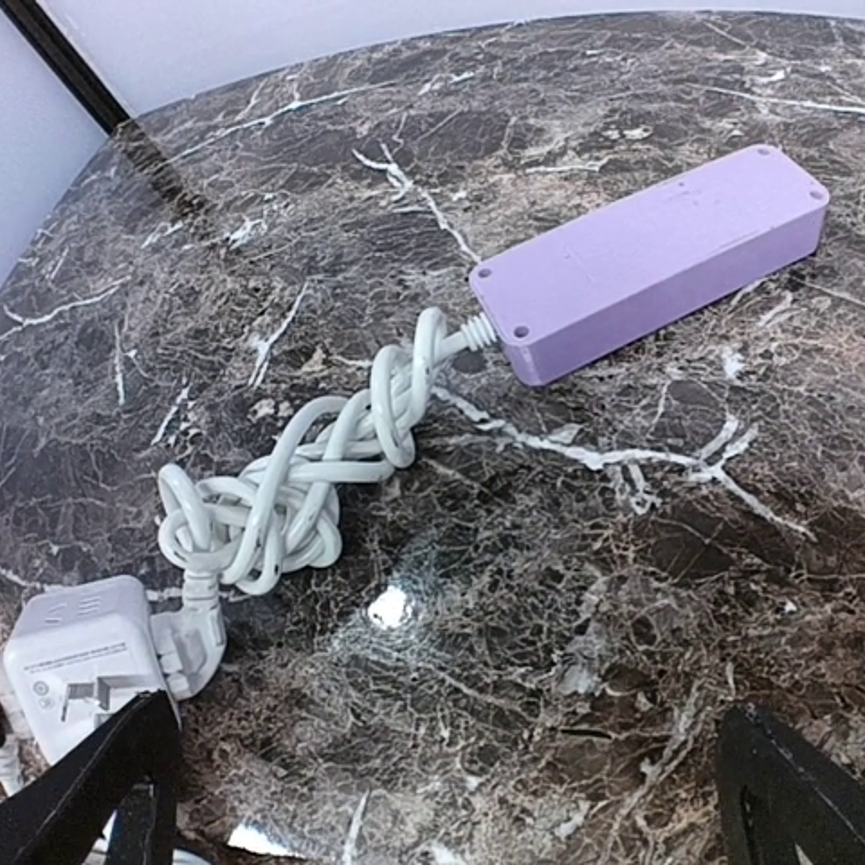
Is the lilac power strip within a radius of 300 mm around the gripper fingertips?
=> Yes
